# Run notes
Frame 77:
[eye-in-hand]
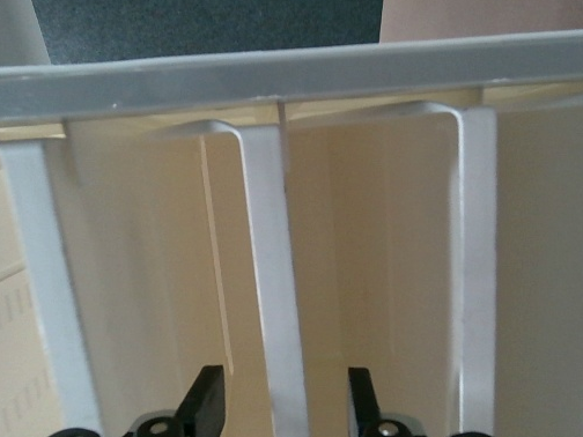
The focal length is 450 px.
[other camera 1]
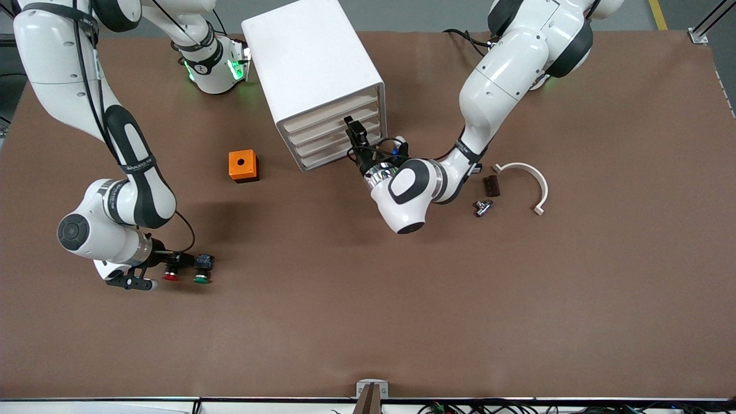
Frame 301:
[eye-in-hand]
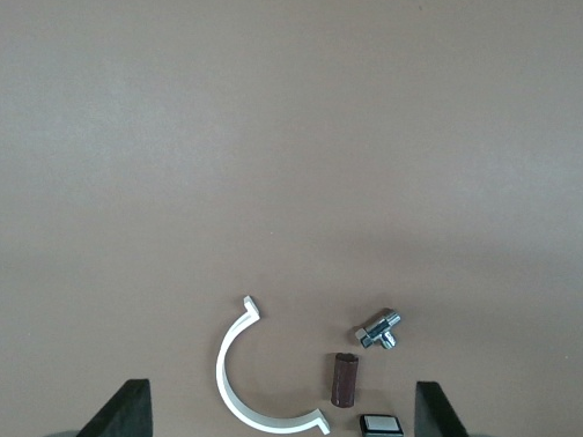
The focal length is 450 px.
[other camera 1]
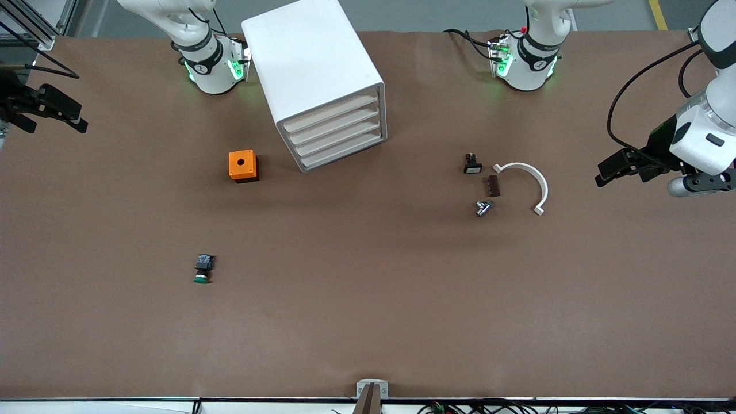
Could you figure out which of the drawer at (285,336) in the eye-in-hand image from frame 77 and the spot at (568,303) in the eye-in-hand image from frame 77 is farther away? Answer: spot at (568,303) in the eye-in-hand image from frame 77
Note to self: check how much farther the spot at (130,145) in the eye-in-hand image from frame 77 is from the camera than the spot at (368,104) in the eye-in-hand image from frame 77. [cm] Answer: 5.6
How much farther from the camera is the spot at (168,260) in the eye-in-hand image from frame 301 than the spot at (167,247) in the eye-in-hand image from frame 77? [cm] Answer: 30.7
